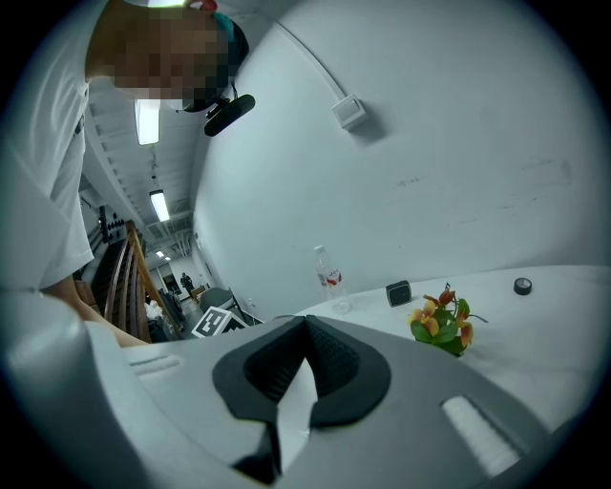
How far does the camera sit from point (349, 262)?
Roughly 56.8 centimeters from the viewpoint.
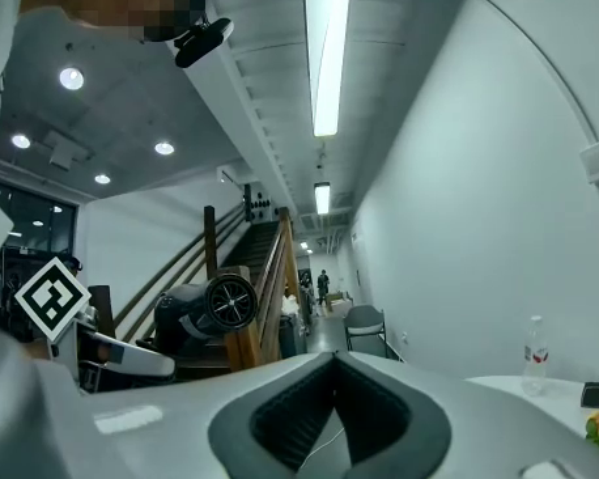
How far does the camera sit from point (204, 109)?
Roughly 247.2 centimeters from the viewpoint.
